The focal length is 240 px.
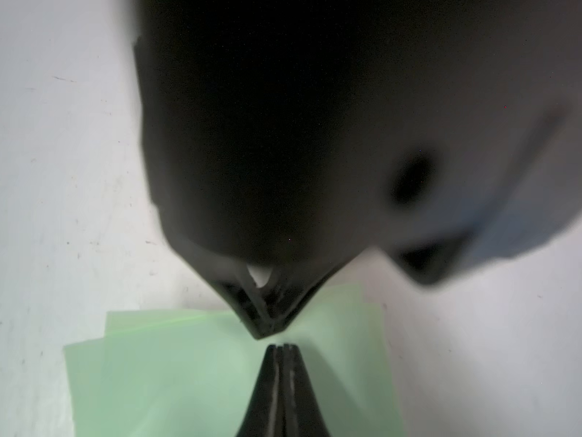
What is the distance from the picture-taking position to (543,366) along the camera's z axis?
0.429 ft

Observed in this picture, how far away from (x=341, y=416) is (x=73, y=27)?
0.325 metres

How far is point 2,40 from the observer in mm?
173

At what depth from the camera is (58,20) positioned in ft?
0.656

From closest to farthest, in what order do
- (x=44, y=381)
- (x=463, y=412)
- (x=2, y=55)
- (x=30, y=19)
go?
1. (x=44, y=381)
2. (x=463, y=412)
3. (x=2, y=55)
4. (x=30, y=19)

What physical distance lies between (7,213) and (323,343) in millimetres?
165

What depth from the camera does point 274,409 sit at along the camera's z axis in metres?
0.065

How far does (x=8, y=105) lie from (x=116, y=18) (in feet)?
0.429

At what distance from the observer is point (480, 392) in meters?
0.118

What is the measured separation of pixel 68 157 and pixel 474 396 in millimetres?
240

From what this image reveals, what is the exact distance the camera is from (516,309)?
0.144 metres

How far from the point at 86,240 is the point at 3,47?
0.603 ft

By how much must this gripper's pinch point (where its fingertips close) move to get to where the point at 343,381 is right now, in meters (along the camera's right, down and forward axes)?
(0.028, 0.016, 0.013)

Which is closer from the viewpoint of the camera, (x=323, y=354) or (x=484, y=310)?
(x=323, y=354)

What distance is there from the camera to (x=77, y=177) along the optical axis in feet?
0.425

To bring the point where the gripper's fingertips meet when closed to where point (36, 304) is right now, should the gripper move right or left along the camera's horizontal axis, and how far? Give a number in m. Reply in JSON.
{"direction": "left", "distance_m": 0.103}

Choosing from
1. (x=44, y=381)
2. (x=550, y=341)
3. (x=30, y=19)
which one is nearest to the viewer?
(x=44, y=381)

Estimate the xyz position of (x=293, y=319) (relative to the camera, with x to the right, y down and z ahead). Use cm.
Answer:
(0.1, 4.2, 10.9)

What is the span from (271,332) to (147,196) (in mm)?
96

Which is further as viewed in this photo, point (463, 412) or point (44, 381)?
point (463, 412)

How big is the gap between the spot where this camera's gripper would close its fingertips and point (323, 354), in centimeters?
2.7

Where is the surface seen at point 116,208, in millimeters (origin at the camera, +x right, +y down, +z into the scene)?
(-94, -5, 125)

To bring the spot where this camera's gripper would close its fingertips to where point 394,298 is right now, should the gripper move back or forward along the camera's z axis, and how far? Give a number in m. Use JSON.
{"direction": "forward", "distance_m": 0.038}

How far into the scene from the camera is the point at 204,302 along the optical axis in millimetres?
112

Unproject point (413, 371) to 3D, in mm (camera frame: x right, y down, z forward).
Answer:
(56, 66, 117)

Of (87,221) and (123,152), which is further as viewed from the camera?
(123,152)

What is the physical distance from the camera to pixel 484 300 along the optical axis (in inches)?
5.63
